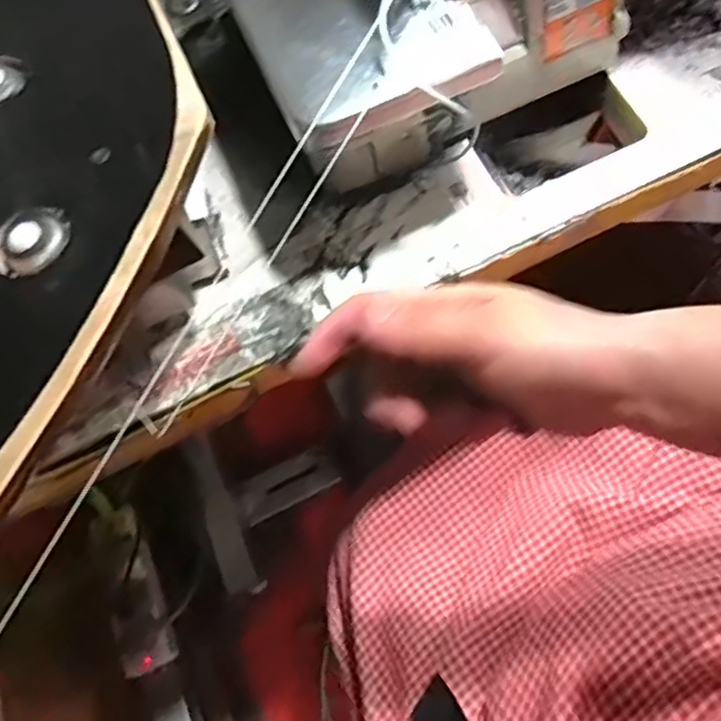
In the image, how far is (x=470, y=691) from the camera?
1.597 ft

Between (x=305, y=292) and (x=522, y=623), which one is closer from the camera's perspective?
(x=305, y=292)

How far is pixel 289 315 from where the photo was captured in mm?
402

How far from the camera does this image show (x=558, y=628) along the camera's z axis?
1.448ft

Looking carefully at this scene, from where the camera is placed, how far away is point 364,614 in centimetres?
56.2

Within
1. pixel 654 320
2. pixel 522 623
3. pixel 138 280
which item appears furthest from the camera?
pixel 522 623

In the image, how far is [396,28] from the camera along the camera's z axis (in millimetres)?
338

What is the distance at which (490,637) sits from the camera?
504 mm

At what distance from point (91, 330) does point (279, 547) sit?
2.751 feet

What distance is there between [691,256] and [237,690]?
2.794ft

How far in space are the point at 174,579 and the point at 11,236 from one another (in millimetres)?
809

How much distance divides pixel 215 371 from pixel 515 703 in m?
0.278

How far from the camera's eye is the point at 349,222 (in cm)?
41.7

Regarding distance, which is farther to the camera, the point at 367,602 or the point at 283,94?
the point at 367,602

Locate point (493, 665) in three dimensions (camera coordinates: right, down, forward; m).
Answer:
(0.096, 0.213, 0.488)

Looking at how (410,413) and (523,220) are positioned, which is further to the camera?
(523,220)

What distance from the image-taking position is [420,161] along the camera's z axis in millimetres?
407

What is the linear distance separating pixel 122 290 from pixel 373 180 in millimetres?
176

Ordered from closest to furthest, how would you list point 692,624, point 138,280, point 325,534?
point 138,280
point 692,624
point 325,534

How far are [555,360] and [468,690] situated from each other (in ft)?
1.081

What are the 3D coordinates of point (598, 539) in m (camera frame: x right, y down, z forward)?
(0.176, 0.130, 0.489)

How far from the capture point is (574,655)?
0.414 metres

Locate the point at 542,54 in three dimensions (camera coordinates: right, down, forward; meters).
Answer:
(0.112, -0.189, 0.383)
